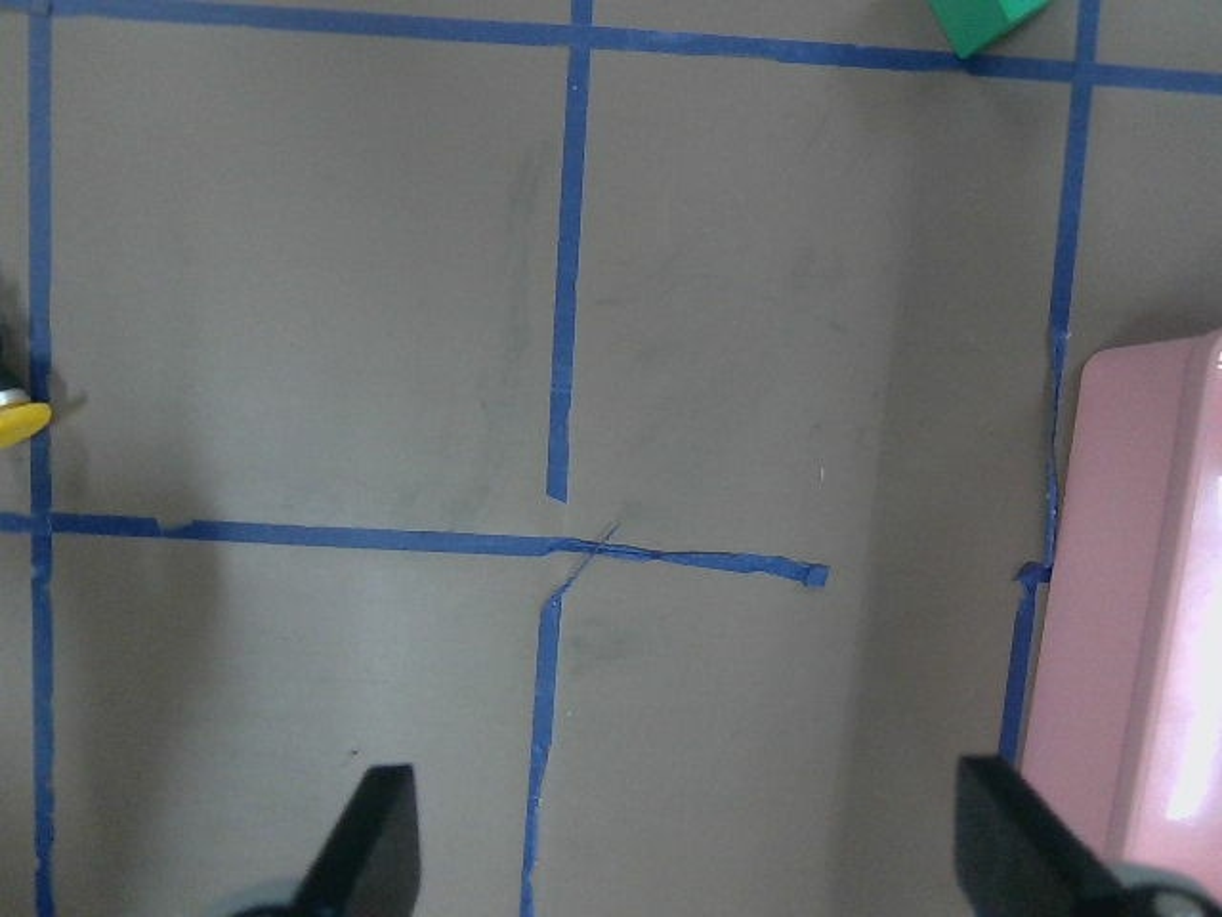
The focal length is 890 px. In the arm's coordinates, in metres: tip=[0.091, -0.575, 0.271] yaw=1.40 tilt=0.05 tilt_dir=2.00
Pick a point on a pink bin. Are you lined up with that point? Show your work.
Pink bin: at (1121, 753)
Going straight down, the gripper lands at: (619, 539)
Error right in the picture ≈ 0.204 m
Error up in the picture ≈ -0.084 m
Picture right, in the arm's axes = (cos(yaw), sin(yaw)) = (cos(1.40), sin(1.40)) = (0.170, 0.985)
Picture up, in the arm's axes = (-sin(yaw), cos(yaw)) = (-0.985, 0.170)
Move = error right × picture right + error up × picture up = 0.204 × (0.170, 0.985) + (-0.084) × (-0.985, 0.170) = (0.117, 0.187) m
Goal = tip + move = (0.091, -0.575) + (0.117, 0.187) = (0.208, -0.388) m
Length of the move = √(0.117² + 0.187²) = 0.221 m
Lined up (within 0.02 m)? 0.221 ≥ 0.02, so no
